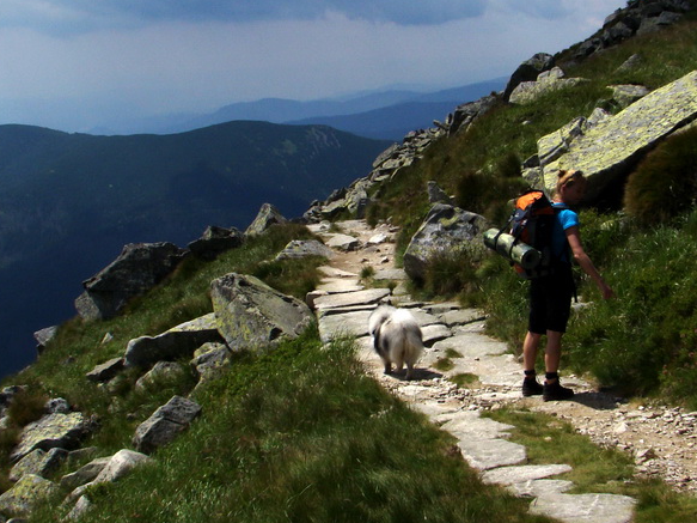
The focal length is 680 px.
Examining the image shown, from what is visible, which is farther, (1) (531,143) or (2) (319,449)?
(1) (531,143)

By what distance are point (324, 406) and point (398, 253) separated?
33.2 ft

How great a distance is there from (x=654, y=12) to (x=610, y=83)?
27.4 m

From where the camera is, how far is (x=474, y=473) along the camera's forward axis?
5.40 meters

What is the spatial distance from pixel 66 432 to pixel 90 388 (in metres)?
2.20

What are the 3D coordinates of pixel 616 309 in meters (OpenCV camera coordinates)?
(3.46, 0.62, 8.49)

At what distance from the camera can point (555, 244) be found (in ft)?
24.3

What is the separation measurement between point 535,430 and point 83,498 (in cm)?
542

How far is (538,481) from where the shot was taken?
537 centimetres

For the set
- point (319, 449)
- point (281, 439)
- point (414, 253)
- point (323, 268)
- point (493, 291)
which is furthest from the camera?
point (323, 268)

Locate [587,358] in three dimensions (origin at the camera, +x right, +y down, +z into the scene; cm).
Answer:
(300, 122, 828)

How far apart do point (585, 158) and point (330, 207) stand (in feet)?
73.7

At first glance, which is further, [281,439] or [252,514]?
[281,439]

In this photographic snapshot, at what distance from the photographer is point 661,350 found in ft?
24.1

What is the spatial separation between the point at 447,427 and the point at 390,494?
237 cm

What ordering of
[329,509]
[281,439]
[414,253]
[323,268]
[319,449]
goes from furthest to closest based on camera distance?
[323,268]
[414,253]
[281,439]
[319,449]
[329,509]

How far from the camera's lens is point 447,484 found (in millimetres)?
5063

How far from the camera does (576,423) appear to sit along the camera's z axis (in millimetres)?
6840

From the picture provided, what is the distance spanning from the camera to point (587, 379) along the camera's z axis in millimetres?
8142

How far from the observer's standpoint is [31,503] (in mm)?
10877

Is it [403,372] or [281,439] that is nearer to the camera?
[281,439]

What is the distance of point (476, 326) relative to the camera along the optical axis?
11360 millimetres

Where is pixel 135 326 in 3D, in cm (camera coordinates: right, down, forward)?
(-643, 196, 2125)
